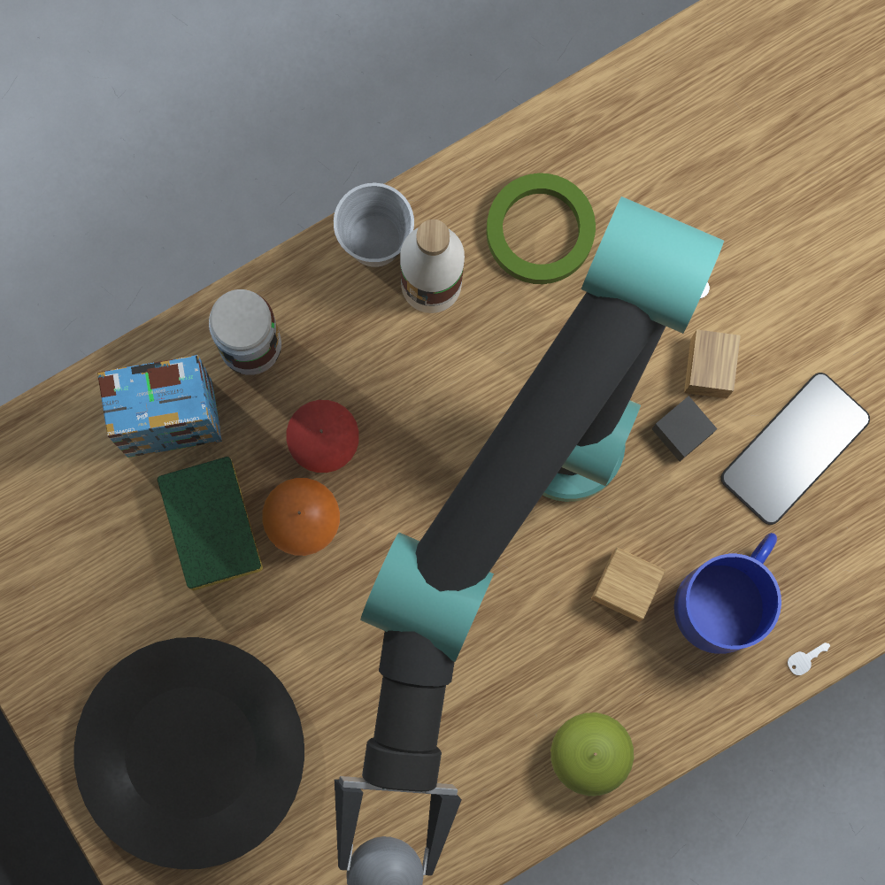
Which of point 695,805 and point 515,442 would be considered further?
point 695,805

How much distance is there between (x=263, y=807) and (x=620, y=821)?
3.367ft

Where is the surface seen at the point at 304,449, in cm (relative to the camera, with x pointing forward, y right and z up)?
(241.9, -13.2, -0.6)

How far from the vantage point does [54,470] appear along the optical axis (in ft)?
8.115

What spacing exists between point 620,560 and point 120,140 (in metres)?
1.316

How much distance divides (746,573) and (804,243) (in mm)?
334

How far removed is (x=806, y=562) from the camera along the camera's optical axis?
2.471m

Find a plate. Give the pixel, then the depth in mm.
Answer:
(188,753), 2437 mm

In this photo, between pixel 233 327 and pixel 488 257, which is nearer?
pixel 233 327

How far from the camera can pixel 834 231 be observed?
251.1 cm

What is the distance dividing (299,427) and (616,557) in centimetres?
32.7

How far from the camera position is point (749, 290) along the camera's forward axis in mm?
2503

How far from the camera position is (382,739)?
2157 millimetres

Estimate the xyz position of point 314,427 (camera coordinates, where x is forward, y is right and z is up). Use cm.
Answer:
(241.7, -12.2, 1.5)

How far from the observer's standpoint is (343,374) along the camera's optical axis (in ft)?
8.164

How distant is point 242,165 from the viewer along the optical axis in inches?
136.05

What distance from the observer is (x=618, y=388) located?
2.164 meters
